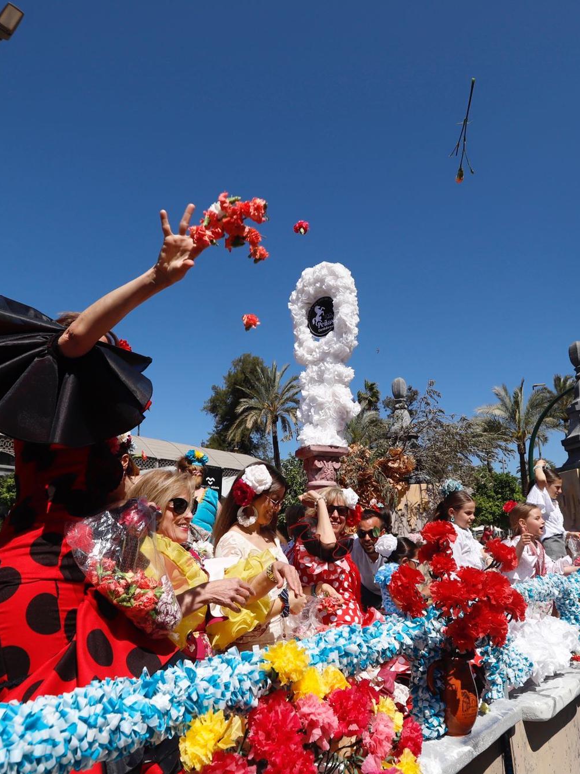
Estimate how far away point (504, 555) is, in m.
3.676
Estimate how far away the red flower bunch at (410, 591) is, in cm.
280.9
